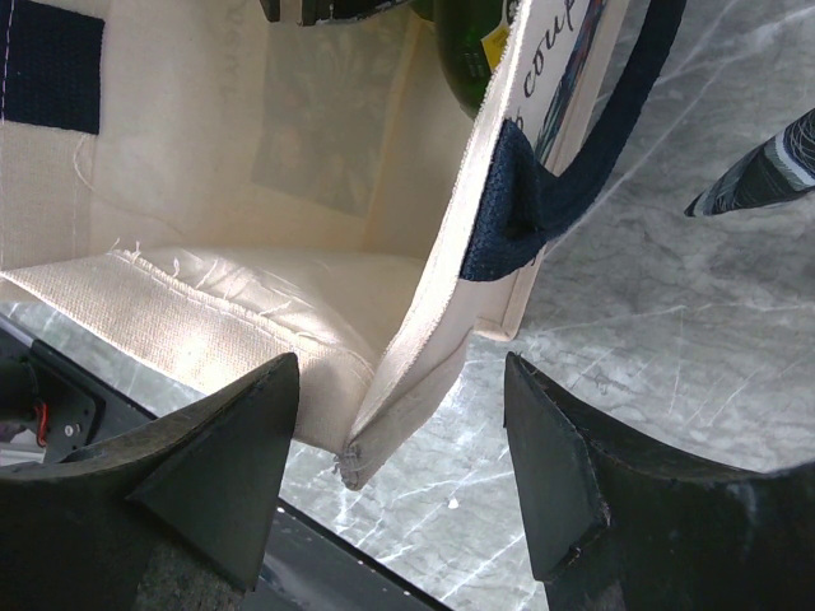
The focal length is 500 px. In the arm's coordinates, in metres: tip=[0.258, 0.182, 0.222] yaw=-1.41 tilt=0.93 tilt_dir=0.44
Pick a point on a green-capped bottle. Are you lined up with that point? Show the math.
Green-capped bottle: at (471, 26)
Where the gripper would land if lowered vertically: (398, 364)
Offset right in the image ≈ 0.001 m
Offset up in the image ≈ 0.146 m
Image right, in the arm's axes = (cos(yaw), sin(yaw)) = (cos(-1.41), sin(-1.41)) = (0.160, -0.987)
Image up, in the arm's axes = (-sin(yaw), cos(yaw)) = (0.987, 0.160)
Move = offset right · image right + offset up · image up = 0.001 · (0.160, -0.987) + 0.146 · (0.987, 0.160) = (0.144, 0.022) m
New position = tip + move = (0.258, 0.182) + (0.144, 0.022) = (0.402, 0.204) m
Length of the move = √(0.144² + 0.022²) = 0.146 m
Lined up (within 0.02 m)? 0.146 ≥ 0.02, so no
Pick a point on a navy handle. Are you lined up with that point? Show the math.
Navy handle: at (530, 204)
Where the gripper would land if lowered vertically: (398, 364)
Offset right in the image ≈ 0.041 m
Offset up in the image ≈ 0.041 m
Image right, in the arm's axes = (cos(yaw), sin(yaw)) = (cos(-1.41), sin(-1.41)) = (0.160, -0.987)
Image up, in the arm's axes = (-sin(yaw), cos(yaw)) = (0.987, 0.160)
Move = offset right · image right + offset up · image up = 0.041 · (0.160, -0.987) + 0.041 · (0.987, 0.160) = (0.047, -0.034) m
New position = tip + move = (0.258, 0.182) + (0.047, -0.034) = (0.305, 0.148) m
Length of the move = √(0.047² + (-0.034)²) = 0.058 m
Lined up (within 0.02 m)? 0.058 ≥ 0.02, so no
